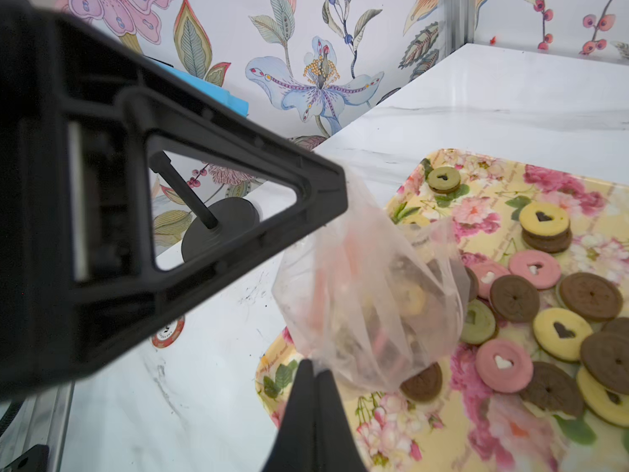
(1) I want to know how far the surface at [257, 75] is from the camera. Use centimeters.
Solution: 39.1 centimeters
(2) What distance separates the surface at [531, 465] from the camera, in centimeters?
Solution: 16.1 centimeters
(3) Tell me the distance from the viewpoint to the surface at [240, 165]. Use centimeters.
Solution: 8.1 centimeters
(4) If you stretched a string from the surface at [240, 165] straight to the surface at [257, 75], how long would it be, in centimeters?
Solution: 37.2 centimeters
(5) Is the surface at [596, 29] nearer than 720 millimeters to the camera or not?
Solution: Yep
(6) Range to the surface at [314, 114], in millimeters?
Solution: 460 millimeters
